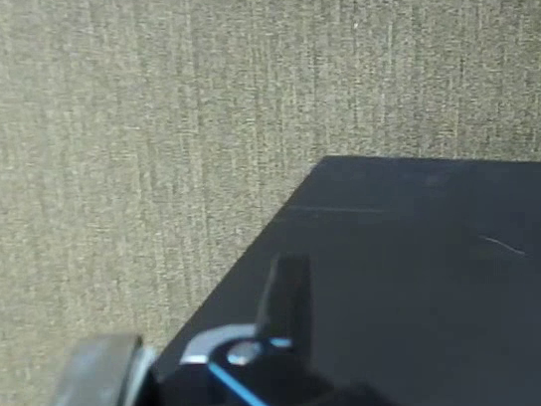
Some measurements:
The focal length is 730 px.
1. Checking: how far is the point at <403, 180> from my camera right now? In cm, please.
88.9 centimetres
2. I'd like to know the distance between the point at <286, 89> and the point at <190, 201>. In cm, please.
23.3 centimetres
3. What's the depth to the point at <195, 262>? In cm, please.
115.6 centimetres
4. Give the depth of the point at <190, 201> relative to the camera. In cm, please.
112.4 centimetres
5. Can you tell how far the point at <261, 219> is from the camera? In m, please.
1.098 metres
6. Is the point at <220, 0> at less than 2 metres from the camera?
yep
